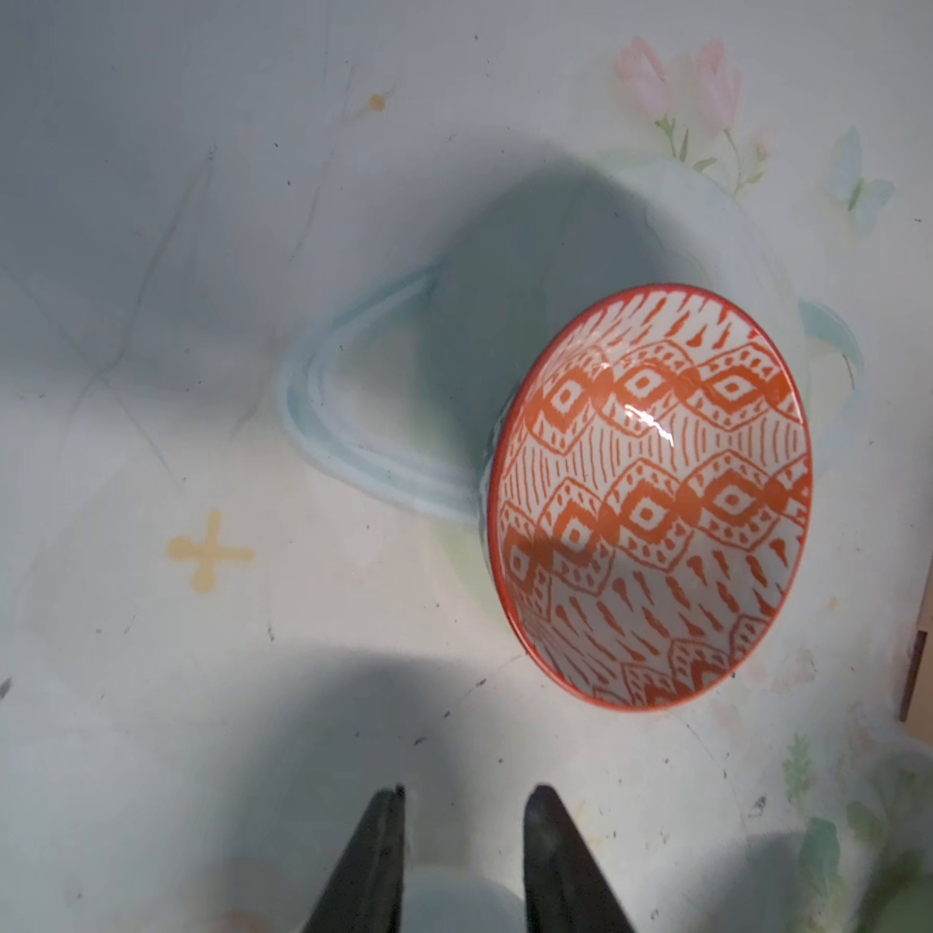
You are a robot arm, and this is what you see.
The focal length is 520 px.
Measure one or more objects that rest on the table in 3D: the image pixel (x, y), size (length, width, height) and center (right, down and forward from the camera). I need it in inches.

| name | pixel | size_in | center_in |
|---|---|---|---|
| orange patterned bowl | [647, 487] | [4.5, 3.7, 2.2] | [2.3, 0.4, 7.3] |

